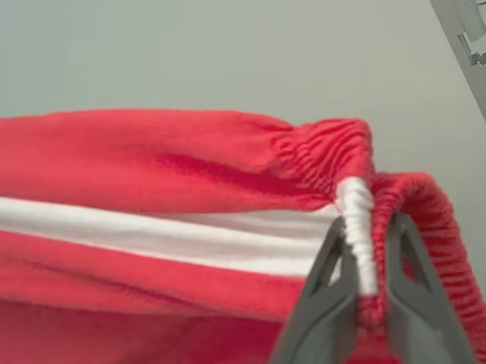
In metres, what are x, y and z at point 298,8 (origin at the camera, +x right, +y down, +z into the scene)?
(0.057, -0.181, 0.473)

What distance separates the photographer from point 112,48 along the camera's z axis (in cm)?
60.2

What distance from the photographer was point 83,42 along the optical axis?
61.5 cm

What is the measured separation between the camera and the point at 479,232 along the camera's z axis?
0.55 meters

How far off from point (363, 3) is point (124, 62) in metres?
0.31

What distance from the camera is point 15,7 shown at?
626mm

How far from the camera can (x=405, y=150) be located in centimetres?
52.0

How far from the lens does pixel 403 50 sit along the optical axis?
0.45 meters

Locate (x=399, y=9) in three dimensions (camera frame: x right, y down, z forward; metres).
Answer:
(0.152, -0.173, 0.429)

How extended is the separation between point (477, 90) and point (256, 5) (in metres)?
0.25

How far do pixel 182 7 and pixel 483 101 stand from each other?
0.34 meters

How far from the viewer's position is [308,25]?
0.48 meters

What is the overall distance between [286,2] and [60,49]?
0.32 m

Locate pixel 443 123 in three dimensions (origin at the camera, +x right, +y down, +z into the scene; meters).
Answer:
(0.226, -0.068, 0.481)

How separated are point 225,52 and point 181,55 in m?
0.06

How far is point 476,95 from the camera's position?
0.45 meters

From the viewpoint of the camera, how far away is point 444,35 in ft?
1.39
